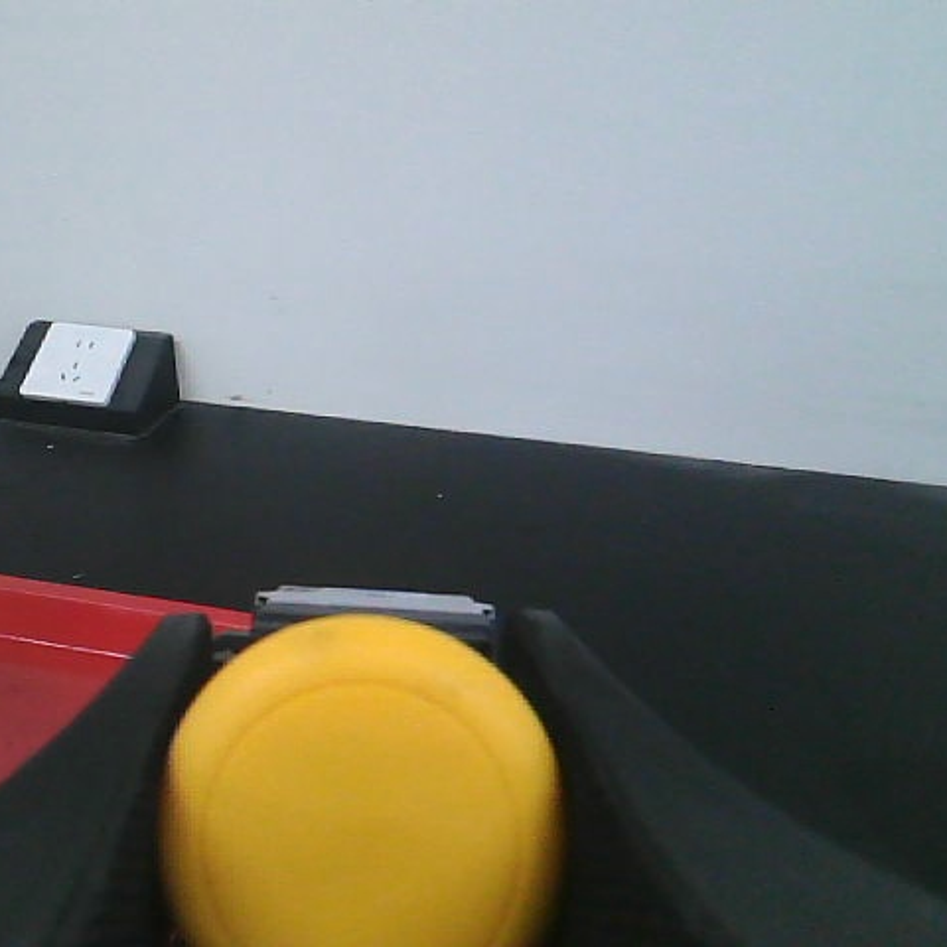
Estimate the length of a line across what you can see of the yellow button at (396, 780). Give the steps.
Physical size ≈ 3.7 cm
Endpoints: (166, 780), (559, 780)
Size in the image = 559 − 166 = 393 px
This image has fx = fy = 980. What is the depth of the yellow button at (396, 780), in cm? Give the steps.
Depth = focal length × physical size ÷ size in the image = 980 × 3.7 ÷ 393 = 9.2 cm
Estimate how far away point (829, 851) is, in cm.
7.2
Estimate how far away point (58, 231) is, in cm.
91.9
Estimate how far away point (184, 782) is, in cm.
9.1
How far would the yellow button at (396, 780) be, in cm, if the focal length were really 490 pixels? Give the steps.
Depth = focal length × physical size ÷ size in the image = 490 × 3.7 ÷ 393 = 4.6 cm
